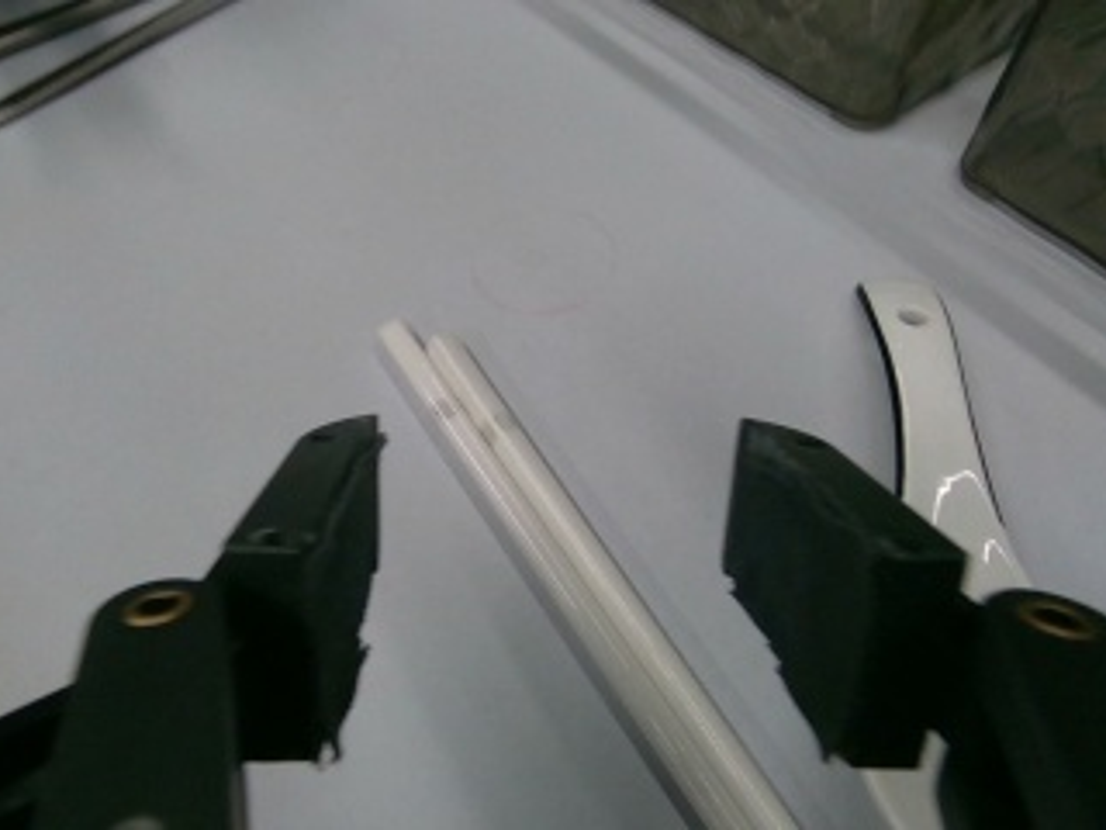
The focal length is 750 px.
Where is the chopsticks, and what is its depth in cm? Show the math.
Pixel: (561, 534)
Edges: (550, 605), (613, 562)
Size in pixels = √((613 − 550)² + (605 − 562)²) = 76 px
True size ≈ 1.6 cm
Distance from the camera = focal length × true size ÷ size in pixels = 750 × 1.6 ÷ 76 = 15.8 cm
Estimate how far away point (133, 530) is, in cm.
17.7
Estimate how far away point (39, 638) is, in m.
0.165
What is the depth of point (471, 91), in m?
0.249
